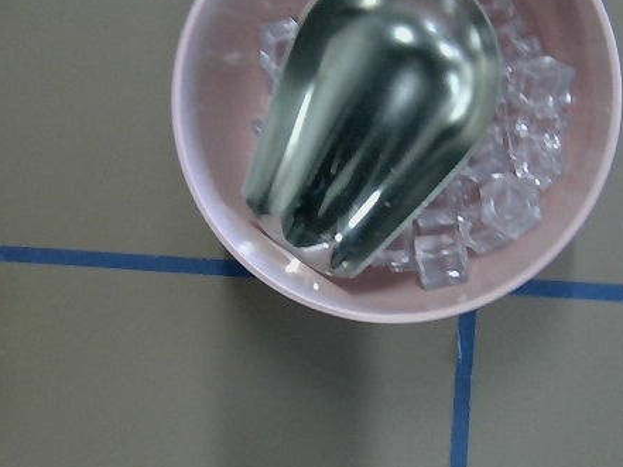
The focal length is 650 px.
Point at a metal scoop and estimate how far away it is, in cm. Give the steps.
Location: (384, 98)
Endpoints: (290, 55), (482, 131)
Size in the image = √((482 - 290)² + (131 - 55)²) = 206 px
Physical size ≈ 9.5 cm
Distance from the camera = focal length · physical size / size in the image = 650 · 9.5 / 206 = 30.0 cm
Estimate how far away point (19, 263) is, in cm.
41.0
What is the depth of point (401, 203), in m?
0.310
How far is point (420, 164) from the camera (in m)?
0.304
